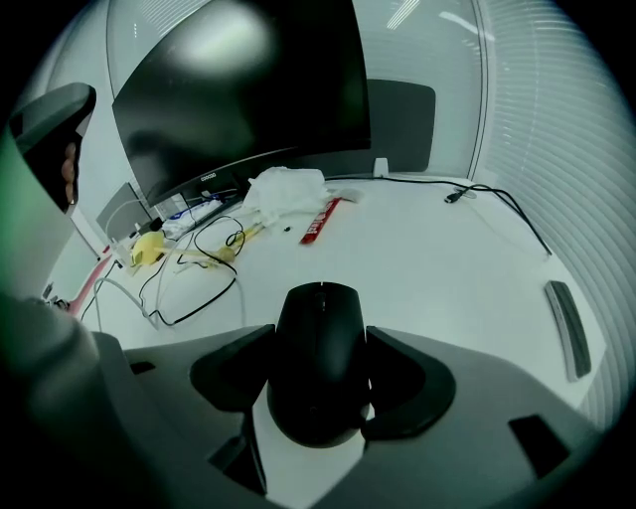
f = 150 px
Looking at this photo, what's the depth of point <413, 216>? Answer: About 9.3 in.
Is the camera closer to point <430, 253> than to point <223, 157>? Answer: Yes.
Find the black computer mouse. Give the pixel, then the depth in inches. Answer: <321, 357>, 3.3 in
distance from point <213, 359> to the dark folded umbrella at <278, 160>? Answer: Not in frame.
